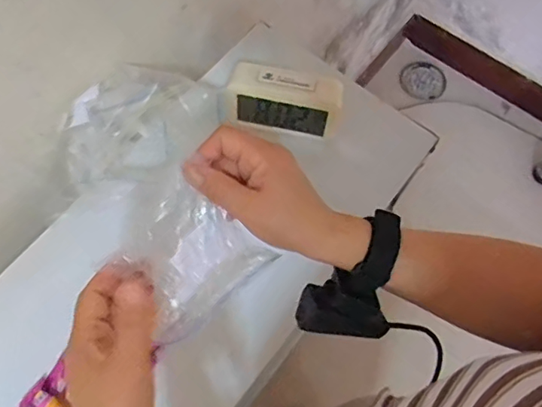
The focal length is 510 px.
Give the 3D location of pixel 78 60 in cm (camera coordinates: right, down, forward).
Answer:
(-20.8, -15.4, 55.2)

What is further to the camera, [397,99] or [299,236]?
[397,99]

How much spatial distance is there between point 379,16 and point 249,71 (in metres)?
0.907

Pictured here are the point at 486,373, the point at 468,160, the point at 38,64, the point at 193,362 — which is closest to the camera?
the point at 486,373

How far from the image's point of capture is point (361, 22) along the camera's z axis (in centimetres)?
127.1

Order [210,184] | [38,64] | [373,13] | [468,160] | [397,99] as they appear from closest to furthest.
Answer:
[210,184] < [38,64] < [373,13] < [468,160] < [397,99]

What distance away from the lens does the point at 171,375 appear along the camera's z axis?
1.853 ft

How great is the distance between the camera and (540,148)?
150.7cm

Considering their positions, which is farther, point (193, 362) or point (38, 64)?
point (193, 362)

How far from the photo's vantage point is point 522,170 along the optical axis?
1.484m

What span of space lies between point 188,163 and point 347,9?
90.4 centimetres

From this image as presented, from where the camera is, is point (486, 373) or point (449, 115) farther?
point (449, 115)

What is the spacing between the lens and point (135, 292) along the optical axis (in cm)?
30.9

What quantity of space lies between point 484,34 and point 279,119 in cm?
111.6

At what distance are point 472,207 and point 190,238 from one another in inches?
54.63

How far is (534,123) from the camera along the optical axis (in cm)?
152.6

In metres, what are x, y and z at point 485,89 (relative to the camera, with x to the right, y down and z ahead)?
(0.665, -0.354, 1.584)

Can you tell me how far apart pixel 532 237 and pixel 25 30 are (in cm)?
151.8

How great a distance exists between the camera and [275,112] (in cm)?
62.5

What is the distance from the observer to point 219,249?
0.382 metres

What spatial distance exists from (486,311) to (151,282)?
249 mm

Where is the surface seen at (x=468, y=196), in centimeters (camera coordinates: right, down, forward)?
(60.6, -2.2, 156.4)

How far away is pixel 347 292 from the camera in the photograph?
38.9cm
